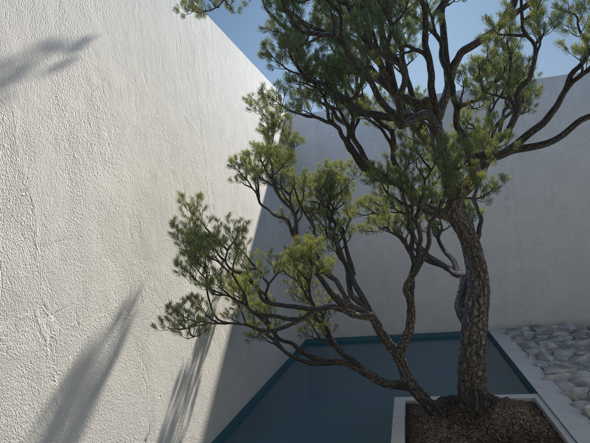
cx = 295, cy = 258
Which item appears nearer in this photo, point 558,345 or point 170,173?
point 170,173

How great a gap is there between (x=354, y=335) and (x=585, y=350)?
250cm

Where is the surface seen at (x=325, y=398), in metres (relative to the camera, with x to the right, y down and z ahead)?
(0.25, 1.13, 4.09)

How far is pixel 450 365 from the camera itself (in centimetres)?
472

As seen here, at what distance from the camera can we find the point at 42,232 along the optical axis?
1921 millimetres

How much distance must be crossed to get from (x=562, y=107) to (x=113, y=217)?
5.14 m

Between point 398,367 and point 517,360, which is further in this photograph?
point 517,360

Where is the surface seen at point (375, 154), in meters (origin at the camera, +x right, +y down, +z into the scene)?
(0.96, -1.23, 6.03)

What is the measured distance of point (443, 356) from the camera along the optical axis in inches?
199

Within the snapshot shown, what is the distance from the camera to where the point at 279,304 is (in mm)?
2766

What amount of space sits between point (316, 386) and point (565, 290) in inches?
124

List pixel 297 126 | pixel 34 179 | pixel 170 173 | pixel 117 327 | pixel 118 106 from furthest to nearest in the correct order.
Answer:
1. pixel 297 126
2. pixel 170 173
3. pixel 118 106
4. pixel 117 327
5. pixel 34 179

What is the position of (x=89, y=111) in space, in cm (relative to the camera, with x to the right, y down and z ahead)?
(-92, -66, 228)

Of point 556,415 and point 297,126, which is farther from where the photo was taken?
point 297,126

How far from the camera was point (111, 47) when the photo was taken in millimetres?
2506

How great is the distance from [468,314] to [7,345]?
2.40 m

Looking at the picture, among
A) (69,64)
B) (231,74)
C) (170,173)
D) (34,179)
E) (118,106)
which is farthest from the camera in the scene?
(231,74)

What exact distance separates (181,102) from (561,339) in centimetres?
416

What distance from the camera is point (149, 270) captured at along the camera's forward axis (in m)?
2.69

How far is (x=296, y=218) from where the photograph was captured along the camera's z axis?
2.79m

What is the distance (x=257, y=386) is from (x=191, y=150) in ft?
6.77

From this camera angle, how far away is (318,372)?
4.89 metres

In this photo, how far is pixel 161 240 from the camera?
2845 mm
